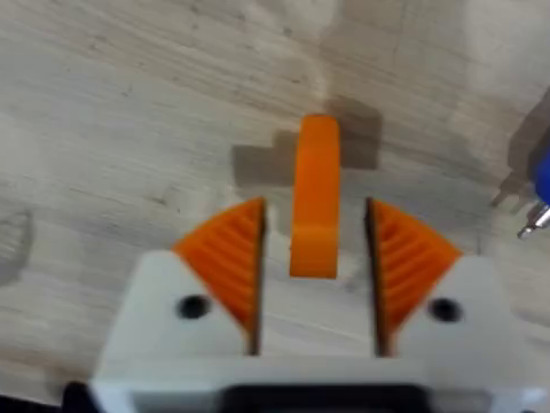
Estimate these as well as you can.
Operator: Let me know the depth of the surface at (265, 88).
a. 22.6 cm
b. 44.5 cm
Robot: a.
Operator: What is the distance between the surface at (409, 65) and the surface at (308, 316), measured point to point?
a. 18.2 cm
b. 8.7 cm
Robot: a.
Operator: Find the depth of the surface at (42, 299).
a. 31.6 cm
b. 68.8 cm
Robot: a.
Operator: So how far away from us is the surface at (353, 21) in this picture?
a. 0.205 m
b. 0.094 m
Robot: a.
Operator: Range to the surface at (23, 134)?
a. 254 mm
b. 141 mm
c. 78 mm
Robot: a.
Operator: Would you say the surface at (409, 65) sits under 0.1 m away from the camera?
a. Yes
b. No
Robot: b.
